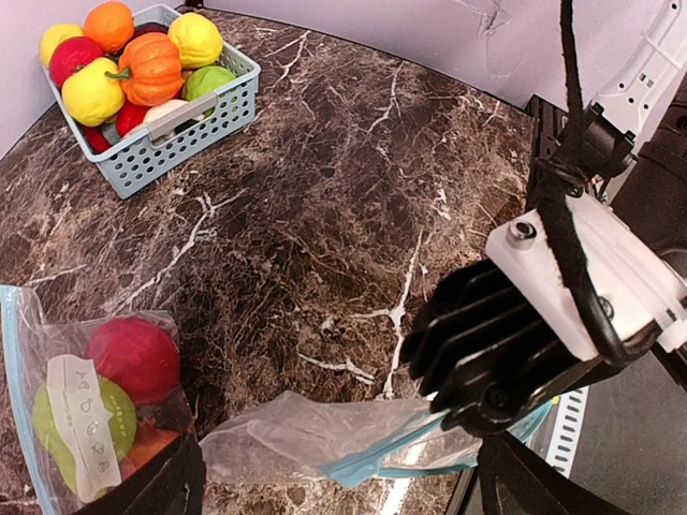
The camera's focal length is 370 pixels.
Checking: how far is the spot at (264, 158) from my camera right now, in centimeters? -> 41.1cm
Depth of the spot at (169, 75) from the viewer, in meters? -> 0.310m
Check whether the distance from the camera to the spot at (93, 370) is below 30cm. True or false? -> true
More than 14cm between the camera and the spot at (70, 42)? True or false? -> true
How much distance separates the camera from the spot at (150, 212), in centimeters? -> 36.4cm
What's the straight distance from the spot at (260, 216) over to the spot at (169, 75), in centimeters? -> 17.6cm
